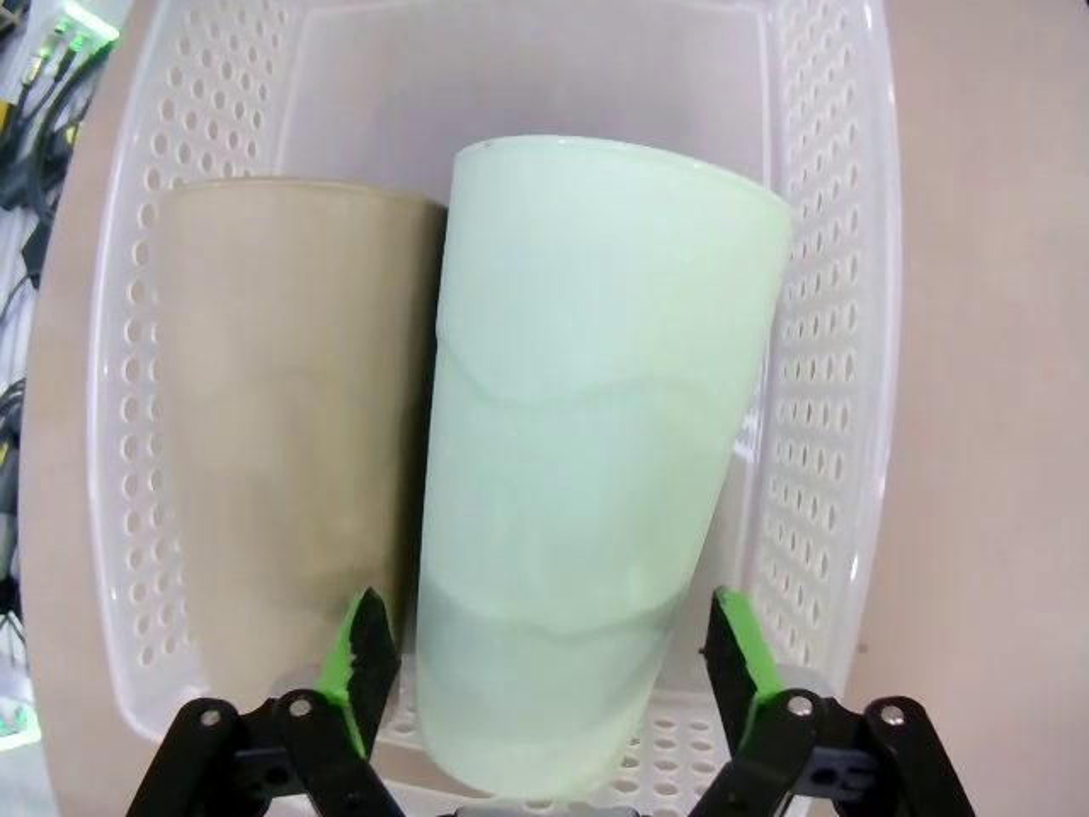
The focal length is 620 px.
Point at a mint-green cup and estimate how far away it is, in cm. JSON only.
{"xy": [596, 426], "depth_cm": 12.2}
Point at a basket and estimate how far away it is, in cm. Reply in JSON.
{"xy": [824, 341], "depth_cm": 15.2}
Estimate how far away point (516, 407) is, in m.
0.12
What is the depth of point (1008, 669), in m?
0.18
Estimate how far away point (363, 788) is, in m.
0.08
